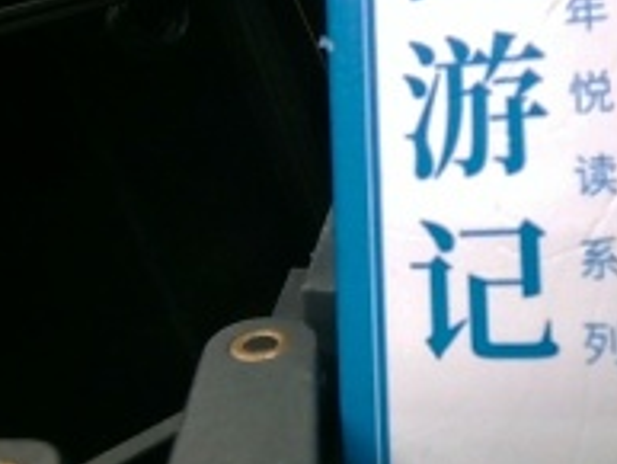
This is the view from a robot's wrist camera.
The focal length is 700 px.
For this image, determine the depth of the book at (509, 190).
I'd estimate 6.7cm.
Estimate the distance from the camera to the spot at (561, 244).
It's about 6.5cm away.
